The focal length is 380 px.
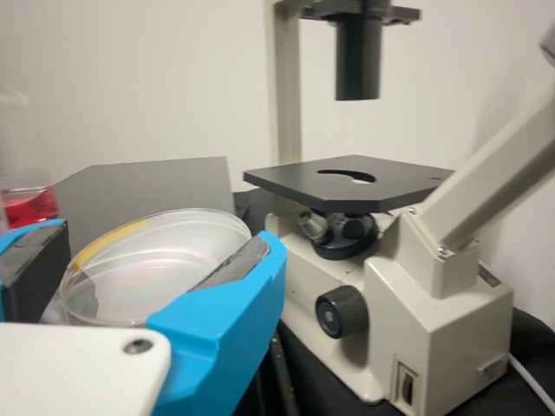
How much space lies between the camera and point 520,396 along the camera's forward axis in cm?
33.7

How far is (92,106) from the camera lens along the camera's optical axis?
100.9cm

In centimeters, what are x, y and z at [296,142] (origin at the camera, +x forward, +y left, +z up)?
(50.8, -2.4, 8.7)

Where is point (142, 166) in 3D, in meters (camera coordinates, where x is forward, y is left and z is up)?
(0.650, 0.232, 0.069)

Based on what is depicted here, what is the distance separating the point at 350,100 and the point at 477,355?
0.26 m

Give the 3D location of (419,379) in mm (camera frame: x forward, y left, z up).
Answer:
(303, -112, -137)

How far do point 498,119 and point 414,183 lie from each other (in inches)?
10.20

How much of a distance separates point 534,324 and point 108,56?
40.90 inches

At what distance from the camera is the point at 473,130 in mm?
567

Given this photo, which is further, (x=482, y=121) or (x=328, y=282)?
(x=482, y=121)

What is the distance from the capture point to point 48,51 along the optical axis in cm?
96.3

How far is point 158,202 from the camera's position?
42.0 centimetres

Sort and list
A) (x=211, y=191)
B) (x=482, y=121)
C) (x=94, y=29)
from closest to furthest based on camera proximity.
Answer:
(x=211, y=191), (x=482, y=121), (x=94, y=29)

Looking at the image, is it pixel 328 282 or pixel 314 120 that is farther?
pixel 314 120

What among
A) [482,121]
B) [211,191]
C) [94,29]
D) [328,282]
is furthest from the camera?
[94,29]

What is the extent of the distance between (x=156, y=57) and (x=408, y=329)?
0.93m

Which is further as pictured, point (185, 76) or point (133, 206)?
point (185, 76)

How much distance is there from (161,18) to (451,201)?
3.011ft

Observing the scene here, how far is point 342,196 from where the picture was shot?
1.065 feet

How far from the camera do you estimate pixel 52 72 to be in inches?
38.54

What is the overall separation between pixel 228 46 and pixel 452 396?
919 mm

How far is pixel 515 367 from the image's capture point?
1.182ft

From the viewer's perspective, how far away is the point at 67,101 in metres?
1.00
